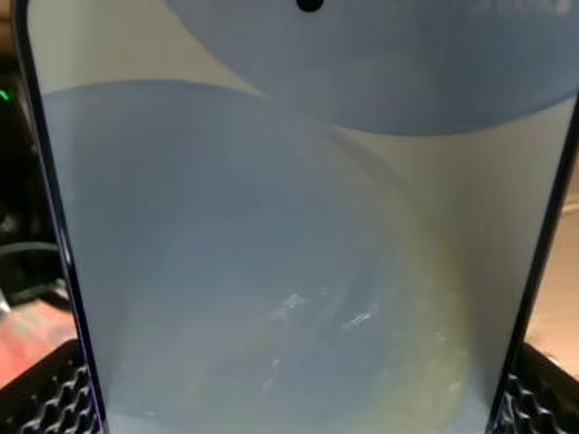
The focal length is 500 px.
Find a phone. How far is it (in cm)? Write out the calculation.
Position in the image: (308, 106)
Endpoints: (51, 207), (559, 207)
Size in the image = 559 - 51 = 508 px
Physical size ≈ 7.5 cm
Depth = focal length * physical size / size in the image = 500 * 7.5 / 508 = 7.4 cm
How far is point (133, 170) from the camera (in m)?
0.07
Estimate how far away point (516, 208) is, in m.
0.07
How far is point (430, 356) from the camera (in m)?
0.09
